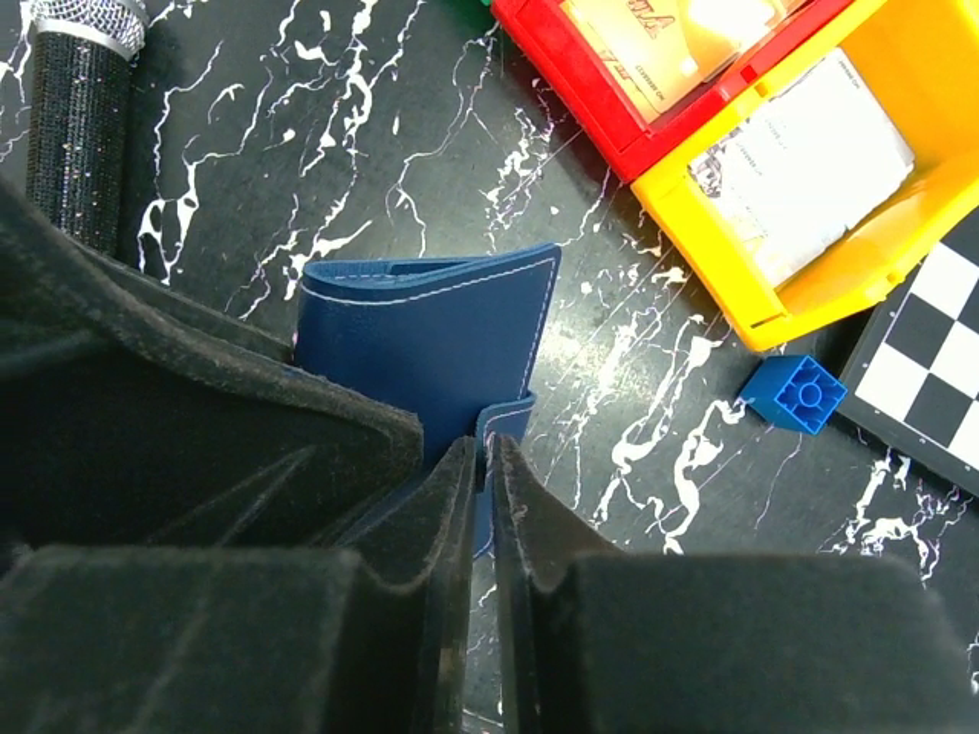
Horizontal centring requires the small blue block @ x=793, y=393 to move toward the left.
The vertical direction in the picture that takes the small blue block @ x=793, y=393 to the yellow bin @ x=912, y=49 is up.
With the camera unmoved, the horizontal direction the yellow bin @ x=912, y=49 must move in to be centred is left.
